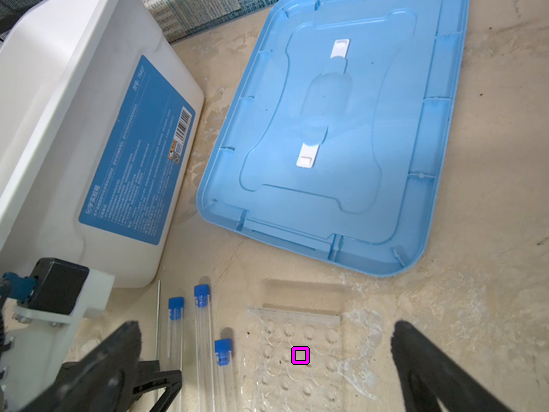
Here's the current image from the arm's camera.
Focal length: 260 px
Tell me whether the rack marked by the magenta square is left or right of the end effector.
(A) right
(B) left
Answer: A
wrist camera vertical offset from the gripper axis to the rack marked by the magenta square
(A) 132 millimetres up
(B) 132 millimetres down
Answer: B
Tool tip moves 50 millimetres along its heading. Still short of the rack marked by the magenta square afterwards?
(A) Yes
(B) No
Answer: A
